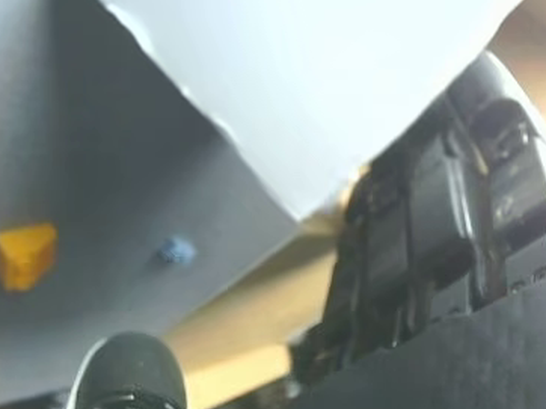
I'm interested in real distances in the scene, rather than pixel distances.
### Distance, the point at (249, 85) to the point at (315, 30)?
I get 27 mm.

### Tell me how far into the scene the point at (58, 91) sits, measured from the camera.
The depth is 273 mm.

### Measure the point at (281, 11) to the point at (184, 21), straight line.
It's about 38 mm.

